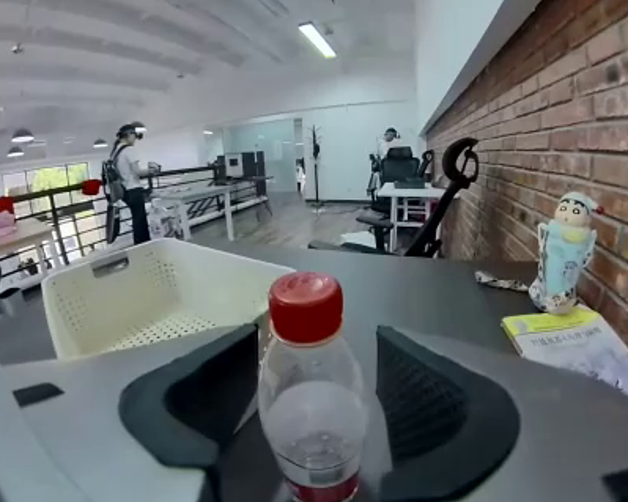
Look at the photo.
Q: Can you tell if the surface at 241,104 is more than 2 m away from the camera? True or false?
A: true
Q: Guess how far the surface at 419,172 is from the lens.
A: about 2.89 m
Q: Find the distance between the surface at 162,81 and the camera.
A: about 4.46 m
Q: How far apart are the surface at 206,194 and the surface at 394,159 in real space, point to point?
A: about 2.41 m
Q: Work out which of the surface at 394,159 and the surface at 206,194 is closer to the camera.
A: the surface at 206,194
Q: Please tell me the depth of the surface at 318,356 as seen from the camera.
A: about 0.10 m
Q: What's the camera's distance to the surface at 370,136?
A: about 4.36 m
